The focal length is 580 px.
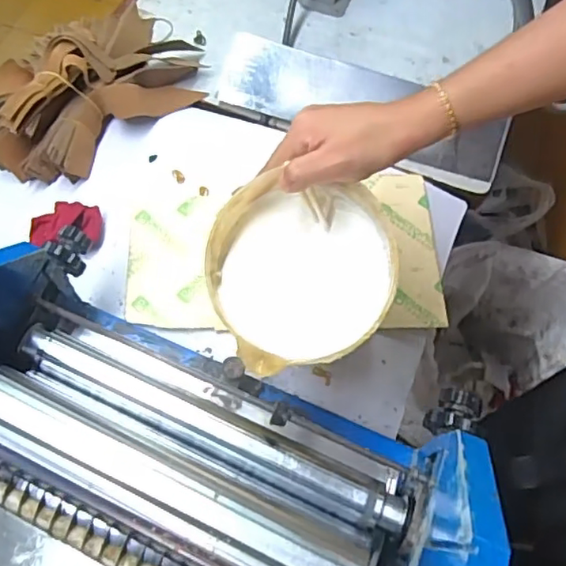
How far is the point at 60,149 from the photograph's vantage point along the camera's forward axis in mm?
619

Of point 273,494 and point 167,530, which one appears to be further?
point 273,494

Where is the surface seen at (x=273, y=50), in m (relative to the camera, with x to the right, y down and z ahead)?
(-0.011, -0.276, 0.676)

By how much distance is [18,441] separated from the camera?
0.363 meters

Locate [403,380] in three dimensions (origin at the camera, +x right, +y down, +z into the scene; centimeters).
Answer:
(11.4, 9.3, 58.8)

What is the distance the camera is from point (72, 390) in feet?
1.476

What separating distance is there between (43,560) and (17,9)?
173.0 centimetres

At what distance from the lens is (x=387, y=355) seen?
1.930ft

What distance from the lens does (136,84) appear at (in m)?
0.644

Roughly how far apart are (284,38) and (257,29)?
0.122 ft

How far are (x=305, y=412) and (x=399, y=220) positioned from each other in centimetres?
23.6

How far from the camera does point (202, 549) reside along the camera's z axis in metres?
0.353

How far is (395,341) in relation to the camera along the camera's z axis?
0.594 metres

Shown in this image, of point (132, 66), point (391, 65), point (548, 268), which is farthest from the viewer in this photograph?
point (548, 268)

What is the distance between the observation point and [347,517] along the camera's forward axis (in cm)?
42.6

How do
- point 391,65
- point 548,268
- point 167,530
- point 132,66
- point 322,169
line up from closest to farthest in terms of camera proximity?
point 167,530 < point 322,169 < point 132,66 < point 391,65 < point 548,268

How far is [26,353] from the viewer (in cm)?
45.6

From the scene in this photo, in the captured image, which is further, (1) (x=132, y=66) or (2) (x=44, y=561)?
(1) (x=132, y=66)

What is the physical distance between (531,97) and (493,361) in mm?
994

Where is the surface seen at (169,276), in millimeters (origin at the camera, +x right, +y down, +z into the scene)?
(-116, -7, 589)

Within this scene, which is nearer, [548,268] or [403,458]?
[403,458]

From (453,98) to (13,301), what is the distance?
0.376 meters

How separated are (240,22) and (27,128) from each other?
309mm
